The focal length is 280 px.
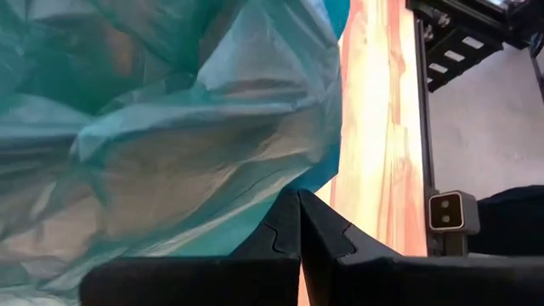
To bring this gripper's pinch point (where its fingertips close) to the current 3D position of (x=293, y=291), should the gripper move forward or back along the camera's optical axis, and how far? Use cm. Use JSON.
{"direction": "back", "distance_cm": 7.4}

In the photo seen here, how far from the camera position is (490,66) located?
191.0 centimetres

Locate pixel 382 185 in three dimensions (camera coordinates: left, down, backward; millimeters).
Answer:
(-141, 39, -357)

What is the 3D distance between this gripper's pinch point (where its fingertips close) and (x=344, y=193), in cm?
23.9

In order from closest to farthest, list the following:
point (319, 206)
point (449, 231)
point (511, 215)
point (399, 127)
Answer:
point (319, 206)
point (449, 231)
point (399, 127)
point (511, 215)

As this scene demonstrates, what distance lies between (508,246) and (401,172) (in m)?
0.494

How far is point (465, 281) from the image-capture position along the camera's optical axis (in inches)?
1.42

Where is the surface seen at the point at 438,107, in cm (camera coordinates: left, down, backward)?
(-94.5, -27.8, -157.5)

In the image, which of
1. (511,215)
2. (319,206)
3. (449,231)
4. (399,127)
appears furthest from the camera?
(511,215)

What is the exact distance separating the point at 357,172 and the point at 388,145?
0.071 metres

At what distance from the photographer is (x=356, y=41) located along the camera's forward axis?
437mm

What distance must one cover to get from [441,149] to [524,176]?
2.033 feet

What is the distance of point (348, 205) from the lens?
331mm

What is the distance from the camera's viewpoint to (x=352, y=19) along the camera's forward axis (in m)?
0.451

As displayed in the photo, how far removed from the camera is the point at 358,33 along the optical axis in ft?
1.459

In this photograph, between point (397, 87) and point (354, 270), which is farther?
point (397, 87)

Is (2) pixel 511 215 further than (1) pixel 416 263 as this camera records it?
Yes

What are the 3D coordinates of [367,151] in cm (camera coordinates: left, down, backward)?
(-12.5, -0.5, -36.8)

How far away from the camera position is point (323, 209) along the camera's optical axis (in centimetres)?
8.5

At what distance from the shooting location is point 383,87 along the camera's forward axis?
1.380 ft

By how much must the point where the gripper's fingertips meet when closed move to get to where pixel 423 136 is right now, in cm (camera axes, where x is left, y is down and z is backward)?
(-21.5, -4.8, -30.3)

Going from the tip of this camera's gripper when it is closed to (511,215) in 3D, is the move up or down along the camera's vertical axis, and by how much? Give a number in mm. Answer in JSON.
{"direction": "down", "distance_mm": 124}

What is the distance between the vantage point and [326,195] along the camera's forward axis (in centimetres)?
32.6

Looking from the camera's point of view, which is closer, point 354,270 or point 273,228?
point 354,270

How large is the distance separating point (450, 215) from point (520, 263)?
1.137 feet

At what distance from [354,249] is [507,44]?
75.1 centimetres

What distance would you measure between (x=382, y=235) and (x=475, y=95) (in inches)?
73.71
